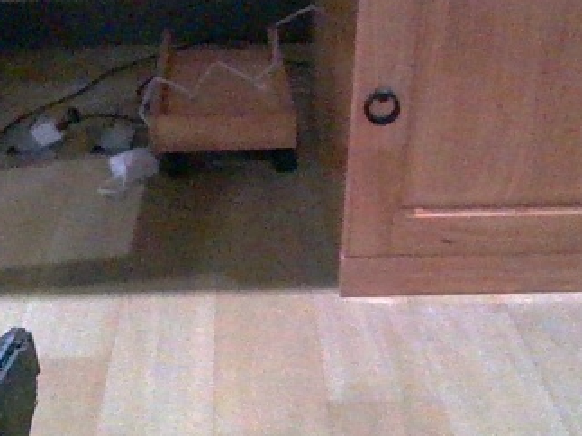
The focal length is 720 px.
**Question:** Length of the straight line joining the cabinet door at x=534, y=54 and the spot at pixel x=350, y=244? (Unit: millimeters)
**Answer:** Just about 318 mm.

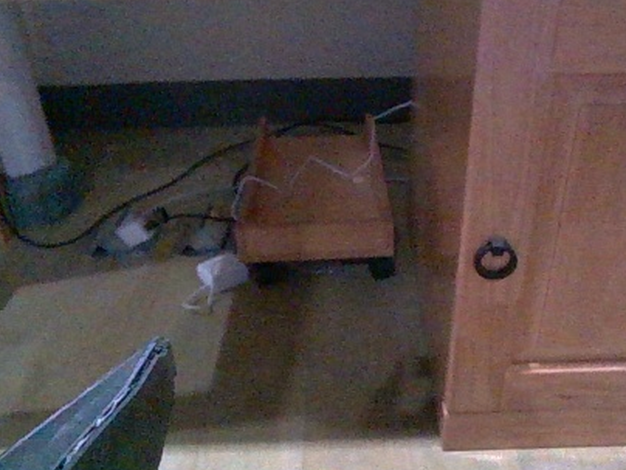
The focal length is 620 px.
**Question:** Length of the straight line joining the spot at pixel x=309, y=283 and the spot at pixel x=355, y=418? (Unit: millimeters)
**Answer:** Just about 300 mm.

